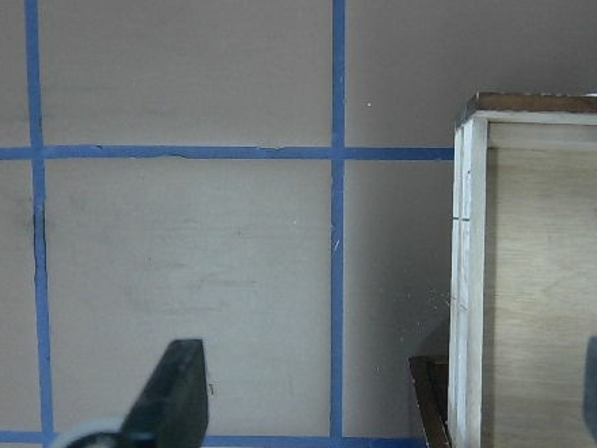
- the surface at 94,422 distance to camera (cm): 54.1
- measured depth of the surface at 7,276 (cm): 53.4
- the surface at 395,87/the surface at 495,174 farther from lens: surface at 395,87
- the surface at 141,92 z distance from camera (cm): 50.3
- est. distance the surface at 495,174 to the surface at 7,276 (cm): 39.4
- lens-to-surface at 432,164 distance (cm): 48.9
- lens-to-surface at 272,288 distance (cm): 51.4
